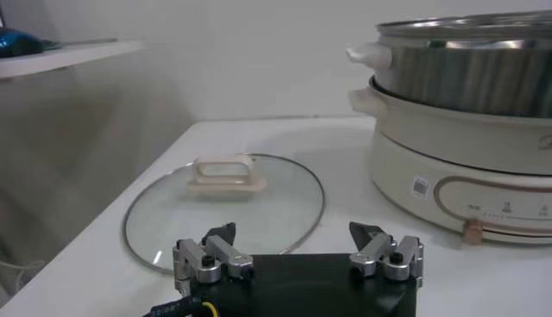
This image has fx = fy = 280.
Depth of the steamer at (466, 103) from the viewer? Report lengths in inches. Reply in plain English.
Depth: 10.3 inches.
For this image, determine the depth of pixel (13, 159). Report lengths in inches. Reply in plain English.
It's 33.5 inches away.
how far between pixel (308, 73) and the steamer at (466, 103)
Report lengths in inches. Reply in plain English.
That's roughly 18.2 inches.
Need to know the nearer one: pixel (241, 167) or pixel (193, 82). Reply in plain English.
Pixel (241, 167) is nearer.
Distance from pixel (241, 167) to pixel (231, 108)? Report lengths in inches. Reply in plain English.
14.1 inches or so.
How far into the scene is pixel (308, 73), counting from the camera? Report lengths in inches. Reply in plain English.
Approximately 26.9 inches.
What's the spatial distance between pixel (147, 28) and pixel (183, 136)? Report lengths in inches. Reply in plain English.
They're about 10.6 inches apart.
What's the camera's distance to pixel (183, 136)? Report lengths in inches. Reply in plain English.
It's about 26.3 inches away.
